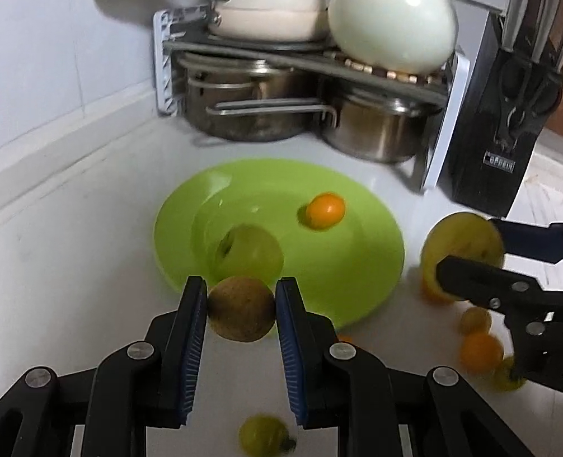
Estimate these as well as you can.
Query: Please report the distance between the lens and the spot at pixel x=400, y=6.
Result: 0.275 m
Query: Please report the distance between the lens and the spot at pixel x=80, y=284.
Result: 0.246 m
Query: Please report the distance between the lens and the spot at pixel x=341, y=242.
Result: 0.313 m
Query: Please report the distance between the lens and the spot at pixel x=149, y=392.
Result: 0.068 m
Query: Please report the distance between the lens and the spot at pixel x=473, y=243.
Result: 0.153 m
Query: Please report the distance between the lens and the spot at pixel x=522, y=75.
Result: 0.258 m
